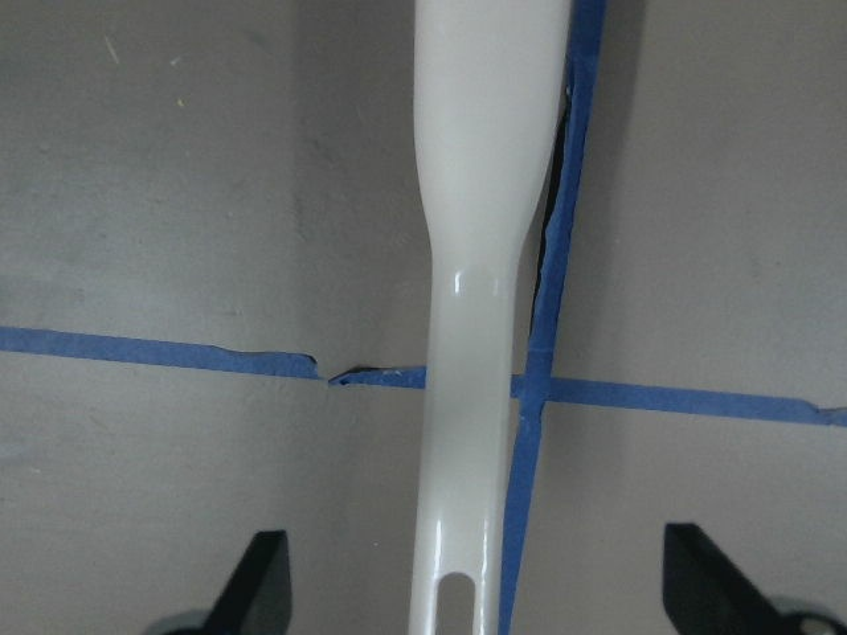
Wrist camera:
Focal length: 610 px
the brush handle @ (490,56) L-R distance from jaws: Right: 0.004 m
